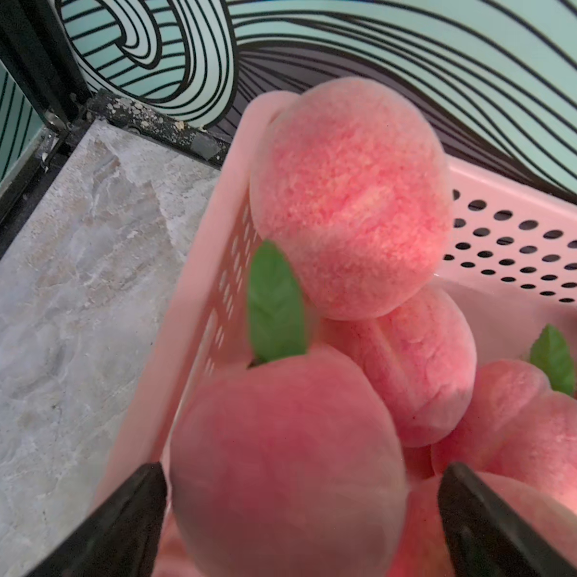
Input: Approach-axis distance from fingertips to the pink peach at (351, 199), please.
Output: 3.6 centimeters
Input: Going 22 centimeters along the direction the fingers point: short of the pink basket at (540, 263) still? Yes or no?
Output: no
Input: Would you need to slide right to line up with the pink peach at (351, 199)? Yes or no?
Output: yes
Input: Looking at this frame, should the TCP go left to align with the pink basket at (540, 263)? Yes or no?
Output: no
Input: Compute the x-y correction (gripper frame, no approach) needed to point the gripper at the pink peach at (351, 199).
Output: 1.6 centimeters to the right and 6.8 centimeters up
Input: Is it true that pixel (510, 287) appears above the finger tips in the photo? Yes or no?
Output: yes
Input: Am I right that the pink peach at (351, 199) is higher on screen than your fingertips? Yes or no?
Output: yes
